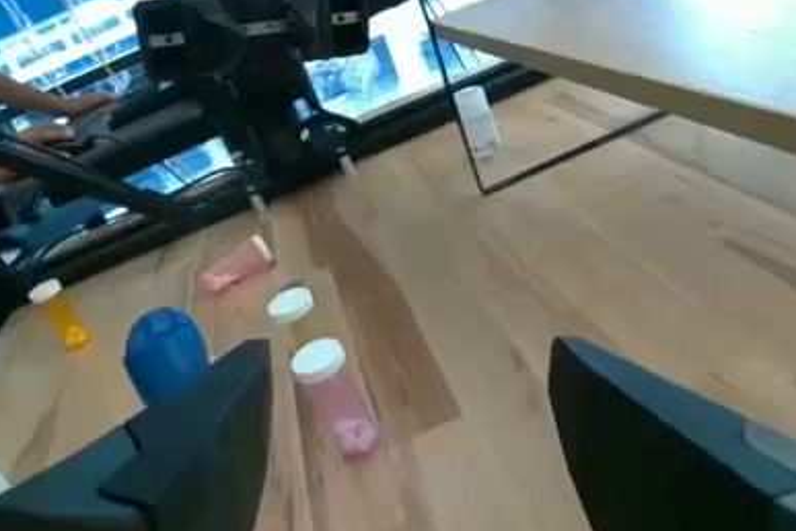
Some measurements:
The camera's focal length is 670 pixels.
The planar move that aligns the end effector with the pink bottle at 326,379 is 1.1 inches to the left and 4.5 inches down.
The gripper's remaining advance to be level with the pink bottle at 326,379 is 7.2 inches.
